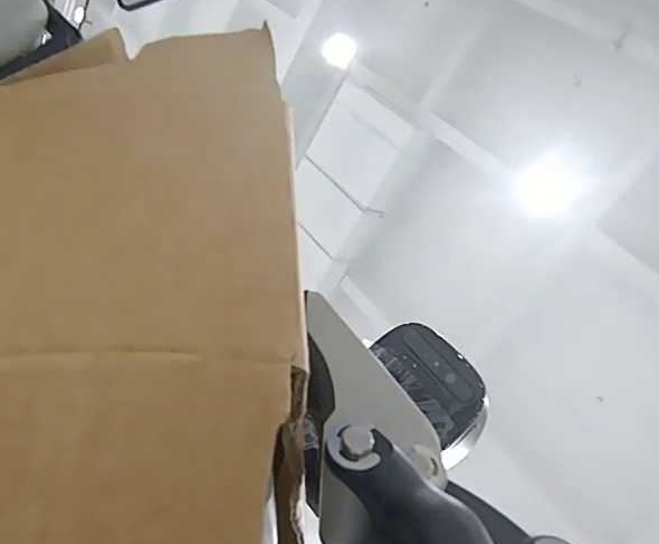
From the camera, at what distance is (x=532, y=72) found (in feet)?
22.319

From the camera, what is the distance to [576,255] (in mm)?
6396

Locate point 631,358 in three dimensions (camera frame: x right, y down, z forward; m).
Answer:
(3.329, 0.946, 5.986)

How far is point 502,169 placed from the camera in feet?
23.001

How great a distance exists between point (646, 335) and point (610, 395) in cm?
77.9

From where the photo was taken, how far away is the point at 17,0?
175 mm

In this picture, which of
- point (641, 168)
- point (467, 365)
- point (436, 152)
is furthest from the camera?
point (436, 152)

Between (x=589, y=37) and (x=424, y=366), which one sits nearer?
(x=424, y=366)

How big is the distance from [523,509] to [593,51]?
551.6cm

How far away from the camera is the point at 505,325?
691.5 cm

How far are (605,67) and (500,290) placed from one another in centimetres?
280.6

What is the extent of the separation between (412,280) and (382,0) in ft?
14.298

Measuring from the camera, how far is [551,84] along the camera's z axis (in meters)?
6.640

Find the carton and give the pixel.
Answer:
(26,391)

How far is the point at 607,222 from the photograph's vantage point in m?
6.207

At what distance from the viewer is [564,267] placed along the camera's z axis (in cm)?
646.8

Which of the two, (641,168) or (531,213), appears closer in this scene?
(641,168)

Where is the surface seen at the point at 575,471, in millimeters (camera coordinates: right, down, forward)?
(2906, 2352, 6294)
